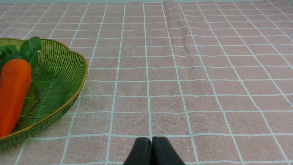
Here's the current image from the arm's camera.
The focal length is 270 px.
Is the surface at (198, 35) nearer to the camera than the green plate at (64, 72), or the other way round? green plate at (64, 72)
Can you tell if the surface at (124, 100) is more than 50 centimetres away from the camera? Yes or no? no
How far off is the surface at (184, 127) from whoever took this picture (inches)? 13.1
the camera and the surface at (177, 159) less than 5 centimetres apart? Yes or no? no
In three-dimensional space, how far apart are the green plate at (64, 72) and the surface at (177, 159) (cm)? 35.1
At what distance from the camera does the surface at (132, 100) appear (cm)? 37.5
